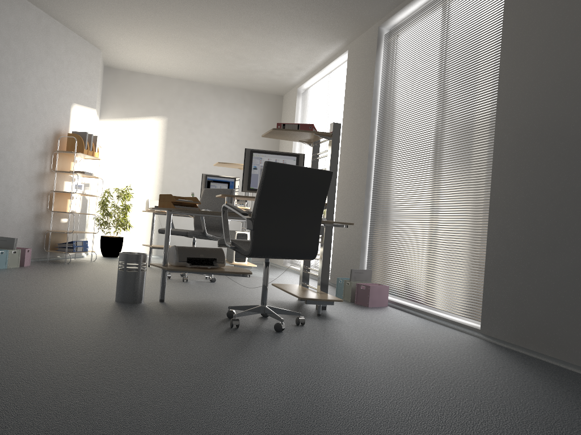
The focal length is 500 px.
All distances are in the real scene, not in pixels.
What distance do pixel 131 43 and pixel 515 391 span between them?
6418 millimetres

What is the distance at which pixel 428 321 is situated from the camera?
158 inches

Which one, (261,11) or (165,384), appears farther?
(261,11)

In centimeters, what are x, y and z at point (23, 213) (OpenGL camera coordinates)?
(-314, 5, -591)

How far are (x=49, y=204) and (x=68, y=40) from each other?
2.14m

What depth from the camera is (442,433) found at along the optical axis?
5.60ft

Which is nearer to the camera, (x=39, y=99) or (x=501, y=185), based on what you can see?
(x=501, y=185)

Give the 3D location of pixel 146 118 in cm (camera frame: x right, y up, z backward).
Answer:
(-235, 162, -823)

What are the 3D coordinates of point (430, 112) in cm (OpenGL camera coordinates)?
(125, 94, -450)

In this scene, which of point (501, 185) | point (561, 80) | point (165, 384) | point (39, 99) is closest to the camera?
point (165, 384)

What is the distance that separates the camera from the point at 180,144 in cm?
839

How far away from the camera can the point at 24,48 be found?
571cm

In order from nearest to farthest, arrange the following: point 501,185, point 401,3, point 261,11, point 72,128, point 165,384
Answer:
point 165,384 → point 501,185 → point 401,3 → point 261,11 → point 72,128

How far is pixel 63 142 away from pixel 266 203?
4.56 meters

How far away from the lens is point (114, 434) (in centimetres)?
149

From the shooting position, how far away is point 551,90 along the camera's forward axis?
3093 mm

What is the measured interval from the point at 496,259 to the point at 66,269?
4.45m

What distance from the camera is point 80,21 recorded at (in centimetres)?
621

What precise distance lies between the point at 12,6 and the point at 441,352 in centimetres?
560

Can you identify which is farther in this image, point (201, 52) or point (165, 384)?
point (201, 52)

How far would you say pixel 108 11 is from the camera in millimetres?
5831

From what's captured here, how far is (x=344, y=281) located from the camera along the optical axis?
194 inches

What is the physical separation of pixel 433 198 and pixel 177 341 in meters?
2.59
